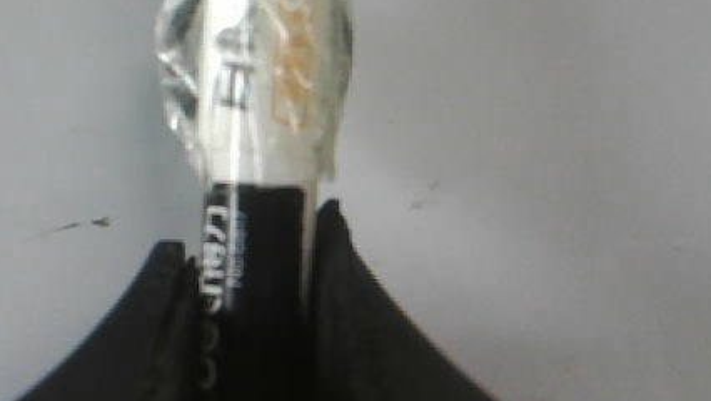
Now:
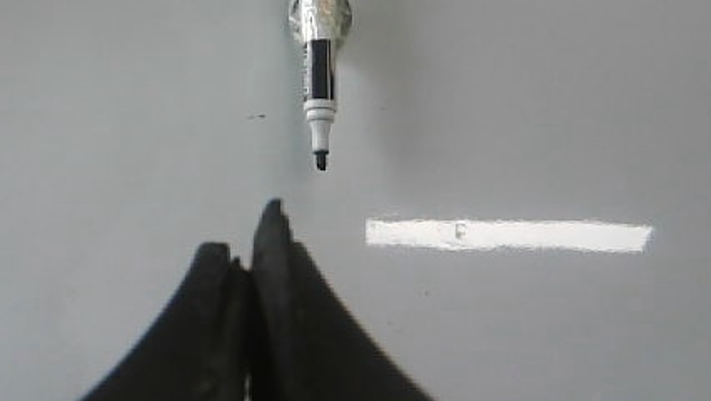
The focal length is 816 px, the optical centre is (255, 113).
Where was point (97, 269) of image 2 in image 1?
out of view
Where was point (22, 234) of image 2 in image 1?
out of view
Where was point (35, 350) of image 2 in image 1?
out of view
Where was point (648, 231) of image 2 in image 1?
out of view
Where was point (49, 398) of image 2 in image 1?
out of view
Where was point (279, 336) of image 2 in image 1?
on the gripper
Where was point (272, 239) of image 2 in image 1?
on the gripper
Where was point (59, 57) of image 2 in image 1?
out of view
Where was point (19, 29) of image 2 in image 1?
out of view
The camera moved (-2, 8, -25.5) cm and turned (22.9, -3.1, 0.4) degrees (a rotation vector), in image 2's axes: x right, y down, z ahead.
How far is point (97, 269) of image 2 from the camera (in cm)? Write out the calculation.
Match in image 1: out of view, so can't triangulate
Estimated depth: about 37.4 cm
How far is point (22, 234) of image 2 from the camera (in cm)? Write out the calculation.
Match in image 1: out of view, so can't triangulate
Estimated depth: about 38.0 cm
